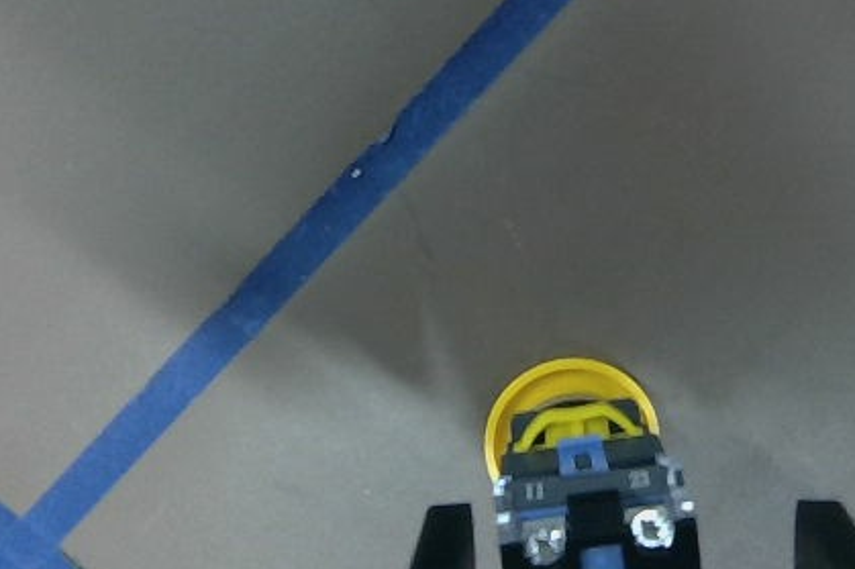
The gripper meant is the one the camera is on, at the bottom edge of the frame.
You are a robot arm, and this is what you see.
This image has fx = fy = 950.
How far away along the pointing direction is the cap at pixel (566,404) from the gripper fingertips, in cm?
3.2 cm.

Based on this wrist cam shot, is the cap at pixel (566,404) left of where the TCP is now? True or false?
True.

